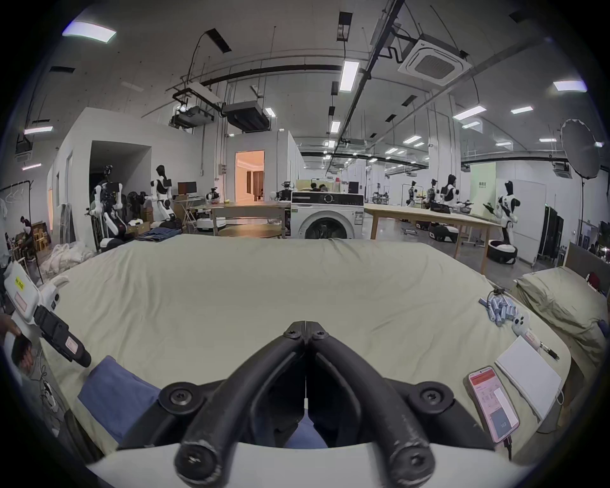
Find the distance between the point at 191,161 and the point at 279,145. Report lengths in feet. Best guess: 10.2 feet.
For the point at 348,147 and the point at 191,161, how much farther from the camera is the first? Report lengths in feet. That's about 8.0 feet.
Which is at a greater distance from the camera, the point at 233,175 or the point at 361,128? It would be the point at 361,128.
How far back from the point at 211,110 is the point at 379,119 along the optical axis? Report lengths in feet. It's 9.4 feet farther away.
